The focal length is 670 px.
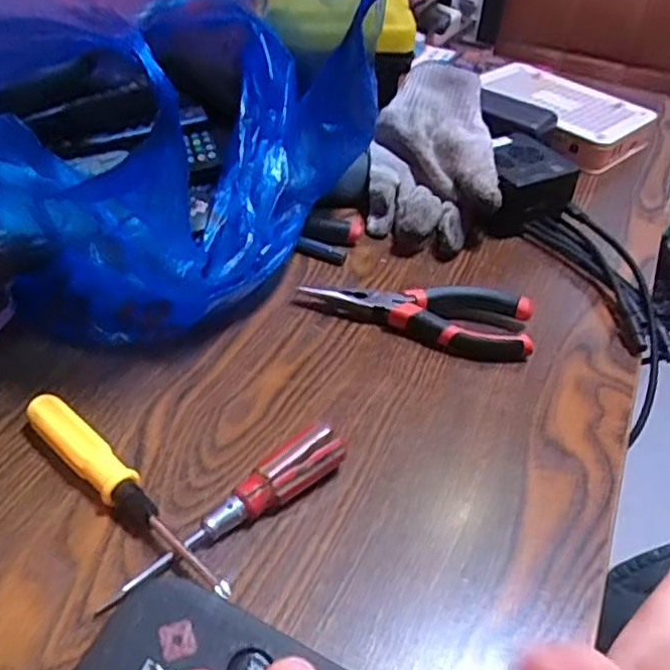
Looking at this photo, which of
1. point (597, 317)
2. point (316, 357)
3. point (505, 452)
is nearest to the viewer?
point (505, 452)

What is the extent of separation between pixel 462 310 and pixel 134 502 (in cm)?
25.4

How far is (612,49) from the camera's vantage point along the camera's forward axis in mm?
1187

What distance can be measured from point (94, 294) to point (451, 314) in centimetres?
23.7

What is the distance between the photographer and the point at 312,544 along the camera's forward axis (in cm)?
33.1

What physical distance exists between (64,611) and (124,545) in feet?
0.127

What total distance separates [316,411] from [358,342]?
7.1 cm

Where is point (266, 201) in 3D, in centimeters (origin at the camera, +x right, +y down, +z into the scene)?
(-4.8, -9.3, 47.1)

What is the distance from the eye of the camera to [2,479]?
346 mm

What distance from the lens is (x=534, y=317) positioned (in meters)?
0.471

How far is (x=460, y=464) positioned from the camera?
37.8 cm

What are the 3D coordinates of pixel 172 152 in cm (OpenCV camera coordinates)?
(-7.8, -8.8, 32.8)

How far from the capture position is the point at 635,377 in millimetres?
439

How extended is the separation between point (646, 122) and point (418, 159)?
10.78 inches

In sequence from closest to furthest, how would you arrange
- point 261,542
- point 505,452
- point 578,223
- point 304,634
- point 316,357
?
point 304,634 < point 261,542 < point 505,452 < point 316,357 < point 578,223

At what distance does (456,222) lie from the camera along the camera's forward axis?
53.4 centimetres

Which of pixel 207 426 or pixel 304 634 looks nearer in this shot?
pixel 304 634

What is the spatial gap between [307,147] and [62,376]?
24.2 centimetres

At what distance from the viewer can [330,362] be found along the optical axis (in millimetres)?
433

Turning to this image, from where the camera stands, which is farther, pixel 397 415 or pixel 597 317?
pixel 597 317

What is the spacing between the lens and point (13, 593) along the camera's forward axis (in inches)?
11.84

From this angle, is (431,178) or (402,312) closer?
(402,312)

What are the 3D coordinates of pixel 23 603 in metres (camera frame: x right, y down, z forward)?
(-0.140, 0.121, 0.298)
